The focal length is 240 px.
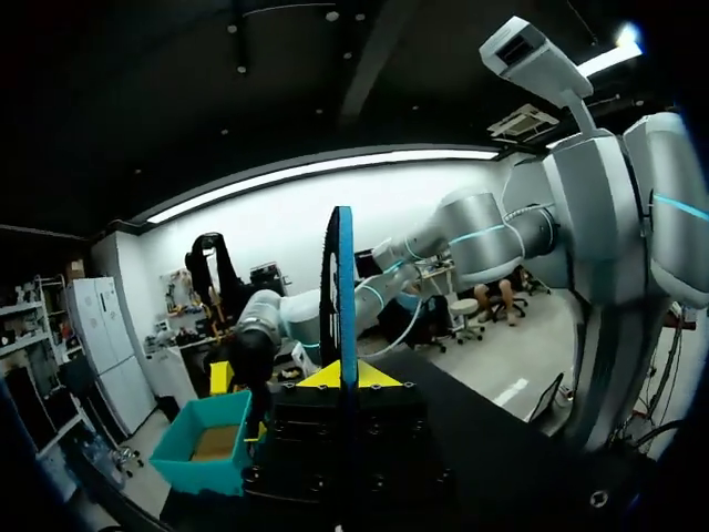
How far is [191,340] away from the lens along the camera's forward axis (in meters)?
2.42

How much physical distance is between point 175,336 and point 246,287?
4.427 ft

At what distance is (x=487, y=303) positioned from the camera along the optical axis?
253.0 cm

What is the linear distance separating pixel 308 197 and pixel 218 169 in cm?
134.9

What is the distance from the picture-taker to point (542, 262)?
46.9 centimetres

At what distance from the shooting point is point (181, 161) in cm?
234.2

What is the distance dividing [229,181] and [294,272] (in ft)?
4.91

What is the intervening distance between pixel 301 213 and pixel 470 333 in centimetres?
265.6

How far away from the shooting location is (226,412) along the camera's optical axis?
2.158ft

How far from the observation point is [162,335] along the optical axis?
94.18 inches

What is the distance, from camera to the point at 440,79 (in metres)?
2.19

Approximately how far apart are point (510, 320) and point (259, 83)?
3.98 m

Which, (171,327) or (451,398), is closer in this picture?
(451,398)

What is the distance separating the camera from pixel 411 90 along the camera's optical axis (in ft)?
8.13

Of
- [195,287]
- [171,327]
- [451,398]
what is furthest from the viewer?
[171,327]

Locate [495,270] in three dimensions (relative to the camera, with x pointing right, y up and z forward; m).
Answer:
(0.255, 0.001, 0.363)

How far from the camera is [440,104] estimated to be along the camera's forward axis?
2904 millimetres

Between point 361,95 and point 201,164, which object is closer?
point 361,95

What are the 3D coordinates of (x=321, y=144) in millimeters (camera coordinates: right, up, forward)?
(-417, 1717, 2822)

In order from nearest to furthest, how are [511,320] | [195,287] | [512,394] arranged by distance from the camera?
[512,394]
[195,287]
[511,320]

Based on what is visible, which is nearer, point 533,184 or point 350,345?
point 350,345

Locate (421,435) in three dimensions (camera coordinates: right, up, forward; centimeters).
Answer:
(2.4, -5.7, 6.5)

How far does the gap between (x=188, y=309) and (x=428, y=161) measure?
4459mm
